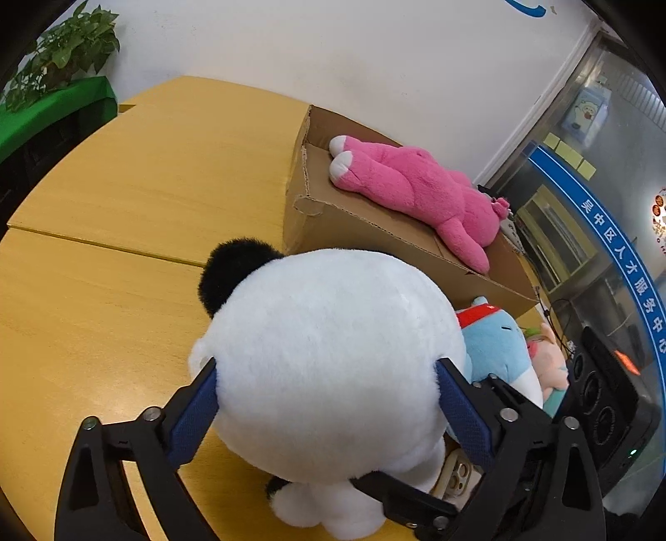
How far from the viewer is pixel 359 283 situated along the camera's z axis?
110 millimetres

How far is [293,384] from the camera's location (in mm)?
92

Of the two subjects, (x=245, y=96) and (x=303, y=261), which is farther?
(x=245, y=96)

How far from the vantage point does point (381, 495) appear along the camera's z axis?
0.073m

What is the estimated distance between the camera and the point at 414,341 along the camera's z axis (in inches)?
3.92

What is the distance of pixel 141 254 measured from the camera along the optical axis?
0.621 ft

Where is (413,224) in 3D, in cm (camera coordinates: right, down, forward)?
(15.2, -11.0, 42.9)

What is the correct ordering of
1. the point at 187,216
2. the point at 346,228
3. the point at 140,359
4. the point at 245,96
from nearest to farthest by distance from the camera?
the point at 140,359
the point at 346,228
the point at 187,216
the point at 245,96

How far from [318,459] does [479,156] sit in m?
1.265

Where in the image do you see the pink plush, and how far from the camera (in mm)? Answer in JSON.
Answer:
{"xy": [416, 187], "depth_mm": 368}

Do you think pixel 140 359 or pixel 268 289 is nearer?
pixel 268 289

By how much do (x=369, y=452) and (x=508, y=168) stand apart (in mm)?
1342

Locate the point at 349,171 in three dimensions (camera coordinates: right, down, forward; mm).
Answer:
(32, -170, 351)

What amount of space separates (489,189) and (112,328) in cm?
139.6

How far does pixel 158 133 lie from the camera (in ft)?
0.978

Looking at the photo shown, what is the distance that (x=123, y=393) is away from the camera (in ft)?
0.404

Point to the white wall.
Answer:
(333, 54)

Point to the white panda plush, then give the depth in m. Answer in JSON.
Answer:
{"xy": [329, 358], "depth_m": 0.095}

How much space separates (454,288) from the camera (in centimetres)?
27.3

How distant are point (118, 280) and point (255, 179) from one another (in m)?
0.226
